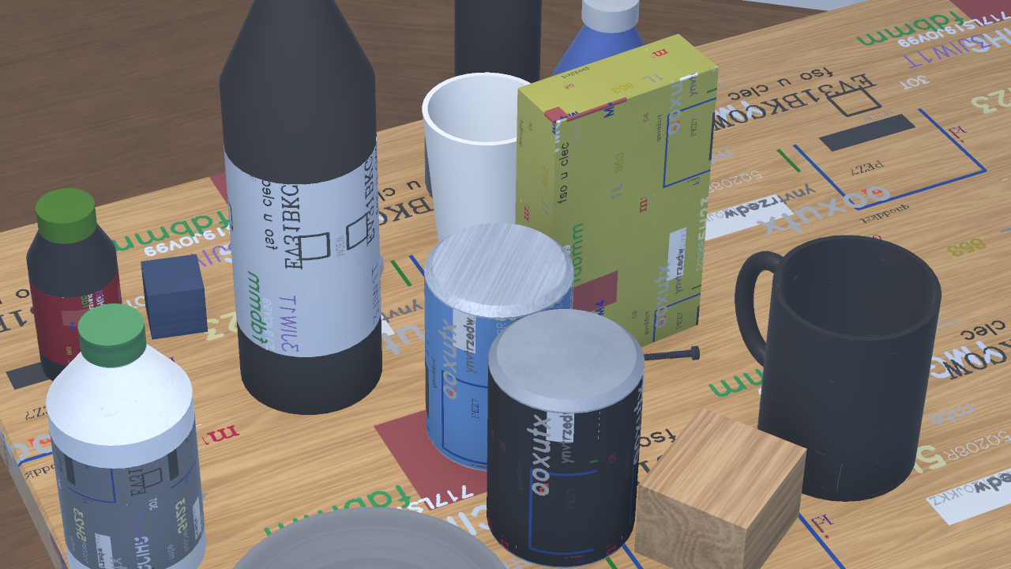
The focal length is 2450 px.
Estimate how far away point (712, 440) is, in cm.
120.5
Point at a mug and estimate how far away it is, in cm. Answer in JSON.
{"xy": [839, 374], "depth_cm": 118.7}
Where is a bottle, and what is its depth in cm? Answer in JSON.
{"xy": [68, 273], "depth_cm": 125.3}
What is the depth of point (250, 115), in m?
1.17
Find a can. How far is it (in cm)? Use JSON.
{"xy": [563, 437], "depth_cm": 114.0}
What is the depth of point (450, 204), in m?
1.32
